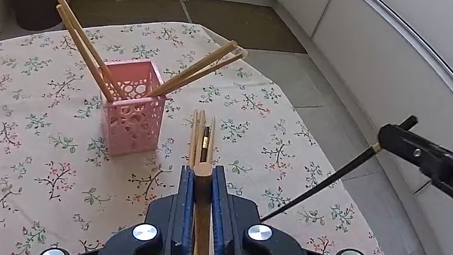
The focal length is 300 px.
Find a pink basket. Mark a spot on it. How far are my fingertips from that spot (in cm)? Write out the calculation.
Where the fingertips would meet: pixel (204, 180), depth ~ 13.1 cm
Pink basket: pixel (131, 121), depth ~ 33.9 cm
Ahead = object depth - fingertip depth = 33.9 - 13.1 = 20.8 cm
Right of the fingertips ~ -8.5 cm
Down from the fingertips ~ -1.3 cm
Total distance = sqrt(ahead**2 + right**2 + down**2) = sqrt(20.8**2 + (-8.5)**2 + (-1.3)**2) = 22.5 cm
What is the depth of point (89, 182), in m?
0.337
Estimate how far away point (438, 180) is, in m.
0.118
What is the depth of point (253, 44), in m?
1.158
